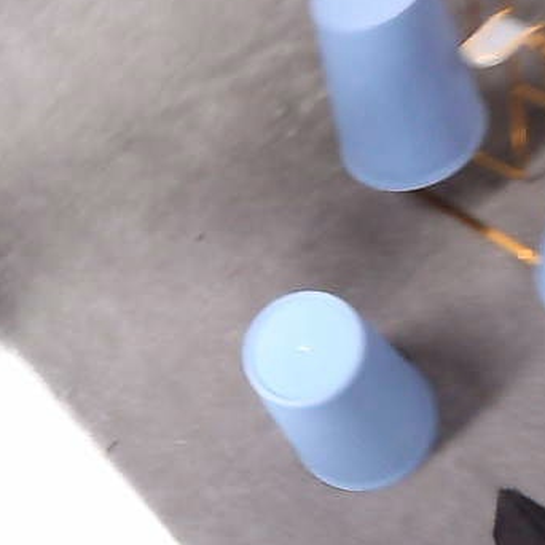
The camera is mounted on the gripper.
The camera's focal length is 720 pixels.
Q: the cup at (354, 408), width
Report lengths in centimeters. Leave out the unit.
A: 6.6
